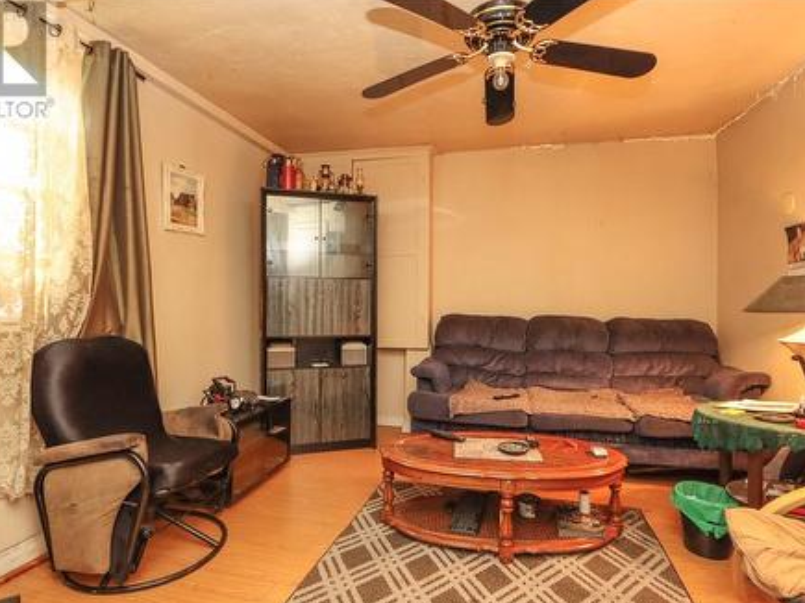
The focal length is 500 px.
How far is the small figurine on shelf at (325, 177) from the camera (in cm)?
401.2
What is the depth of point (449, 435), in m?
2.659
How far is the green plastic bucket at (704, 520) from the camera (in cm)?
218.8
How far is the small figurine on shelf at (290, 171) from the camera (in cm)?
386.1
